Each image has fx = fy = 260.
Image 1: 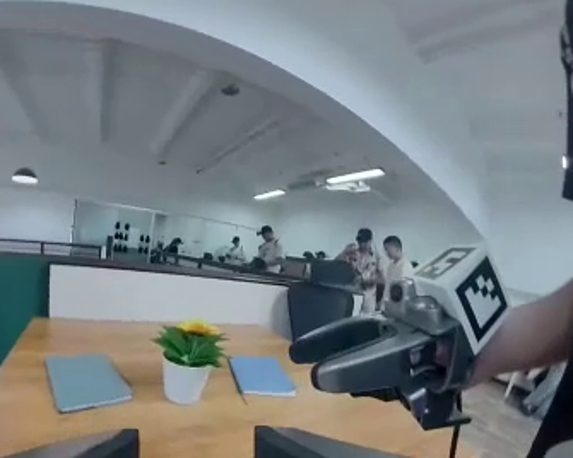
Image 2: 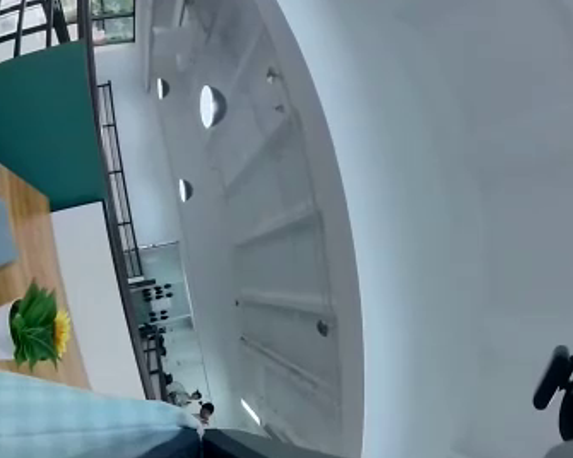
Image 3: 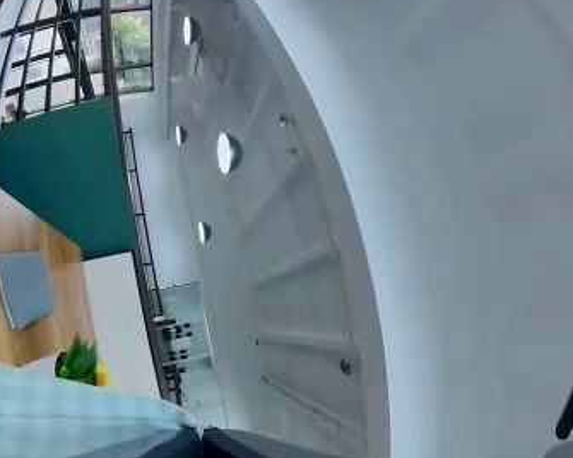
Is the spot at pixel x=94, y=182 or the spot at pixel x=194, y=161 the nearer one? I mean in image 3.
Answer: The spot at pixel x=94, y=182
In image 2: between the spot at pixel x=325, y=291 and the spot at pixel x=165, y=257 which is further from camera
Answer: The spot at pixel x=165, y=257
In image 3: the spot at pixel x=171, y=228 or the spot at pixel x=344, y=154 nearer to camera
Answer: The spot at pixel x=344, y=154
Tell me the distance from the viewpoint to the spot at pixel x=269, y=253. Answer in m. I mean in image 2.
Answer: 4.03 m
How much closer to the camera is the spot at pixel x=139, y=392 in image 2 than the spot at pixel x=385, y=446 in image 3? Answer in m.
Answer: 0.52 m
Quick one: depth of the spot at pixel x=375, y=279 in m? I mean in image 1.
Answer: 3.18 m
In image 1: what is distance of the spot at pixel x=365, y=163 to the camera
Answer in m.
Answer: 4.60 m
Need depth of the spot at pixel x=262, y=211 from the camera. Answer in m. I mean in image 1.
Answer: 6.13 m
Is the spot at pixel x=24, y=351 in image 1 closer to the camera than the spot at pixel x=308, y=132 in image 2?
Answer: Yes
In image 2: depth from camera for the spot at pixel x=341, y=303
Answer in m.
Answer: 1.57 m
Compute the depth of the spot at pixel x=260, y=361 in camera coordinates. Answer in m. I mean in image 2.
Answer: 4.59 m
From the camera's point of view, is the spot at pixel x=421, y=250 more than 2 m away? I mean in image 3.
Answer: No
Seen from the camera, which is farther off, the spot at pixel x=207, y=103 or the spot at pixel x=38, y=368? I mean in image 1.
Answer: The spot at pixel x=207, y=103
